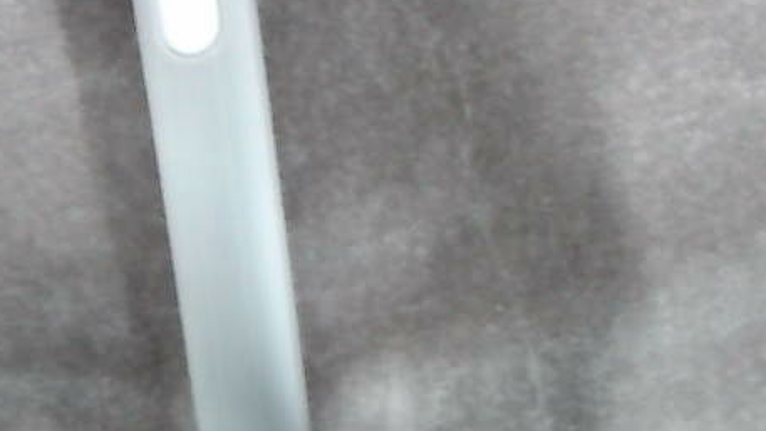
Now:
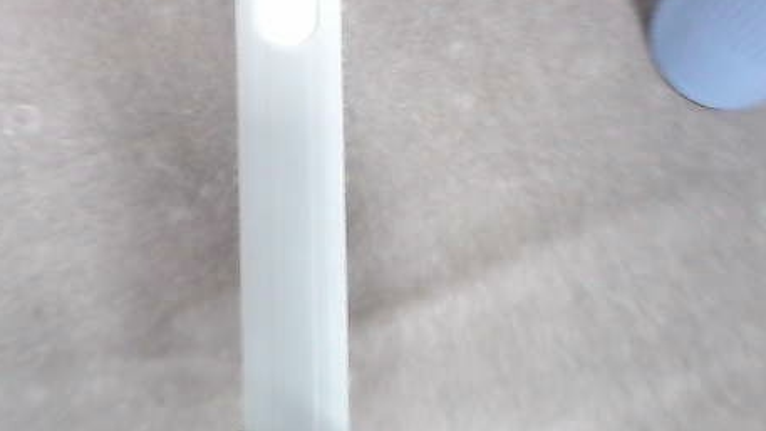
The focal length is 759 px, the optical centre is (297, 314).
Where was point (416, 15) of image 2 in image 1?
out of view
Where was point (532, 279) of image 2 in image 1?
[755, 283]
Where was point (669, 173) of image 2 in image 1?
out of view
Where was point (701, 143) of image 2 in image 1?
out of view
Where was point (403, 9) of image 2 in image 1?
out of view
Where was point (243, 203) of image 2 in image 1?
moved
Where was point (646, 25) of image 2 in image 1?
out of view
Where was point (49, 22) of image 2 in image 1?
out of view
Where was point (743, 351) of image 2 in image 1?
out of view
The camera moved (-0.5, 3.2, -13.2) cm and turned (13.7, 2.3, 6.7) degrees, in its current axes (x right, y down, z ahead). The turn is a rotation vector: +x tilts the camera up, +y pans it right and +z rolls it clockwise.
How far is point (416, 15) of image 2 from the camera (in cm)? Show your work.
Match in image 1: out of view, so can't triangulate
Estimated depth ≈ 30.1 cm
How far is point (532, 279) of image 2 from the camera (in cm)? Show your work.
Match in image 1: (755, 283)
Lens distortion: small
With the camera's turn undone = (755, 283) rotated by (-13.7, -2.3, -6.7) degrees = (723, 413)
Shift in x = 723 - 532 = 191 px
Pixels from centre = 723 - 297 = 426 px
Depth = (focal length × move right - pixels from centre × move ahead) / shift = (759 × (-0.5) - 426 × (-13.2)) / 191 = (-379.5 - (-5623.2)) / 191 = 5243.7 / 191 = 27.5 cm
